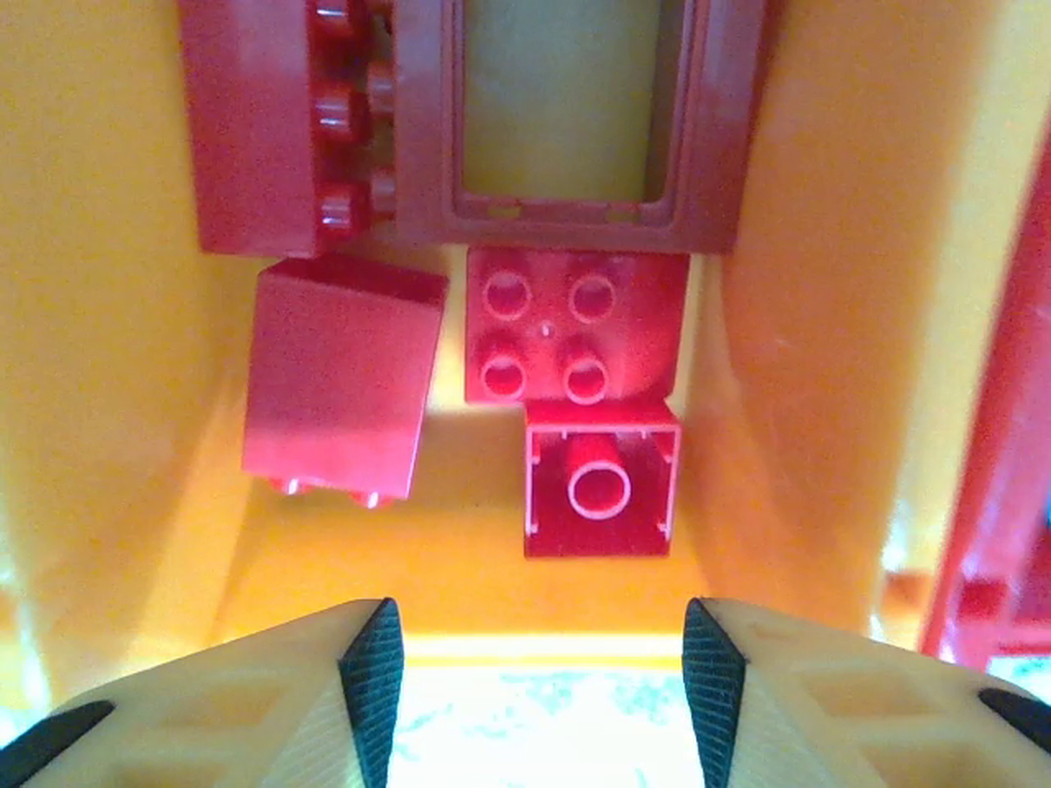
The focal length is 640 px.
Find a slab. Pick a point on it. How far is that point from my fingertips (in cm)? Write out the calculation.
Where the fingertips would meet: pixel (543, 629), depth ≈ 9.4 cm
Slab: pixel (337, 386), depth ≈ 11.3 cm
Forward = object depth - fingertip depth = 11.3 - 9.4 = 1.9 cm
Right of the fingertips ≈ -3.6 cm
Down from the fingertips ≈ -3.6 cm
Total distance = sqrt(forward^2 + right^2 + down^2) = sqrt(1.9^2 + (-3.6)^2 + (-3.6)^2) = 5.4 cm
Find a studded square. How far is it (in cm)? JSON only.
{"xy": [550, 337], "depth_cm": 12.3}
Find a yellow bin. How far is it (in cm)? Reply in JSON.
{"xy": [115, 411], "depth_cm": 8.8}
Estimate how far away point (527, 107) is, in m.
0.125
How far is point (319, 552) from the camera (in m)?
0.136
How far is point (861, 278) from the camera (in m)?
0.081
